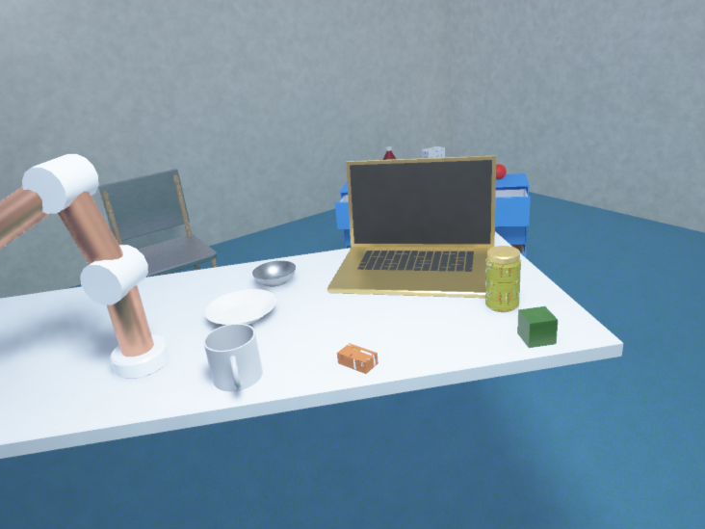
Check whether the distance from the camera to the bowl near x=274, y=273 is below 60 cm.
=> no
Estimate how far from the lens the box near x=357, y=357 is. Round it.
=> approx. 90 cm
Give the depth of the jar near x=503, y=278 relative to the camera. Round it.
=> approx. 101 cm
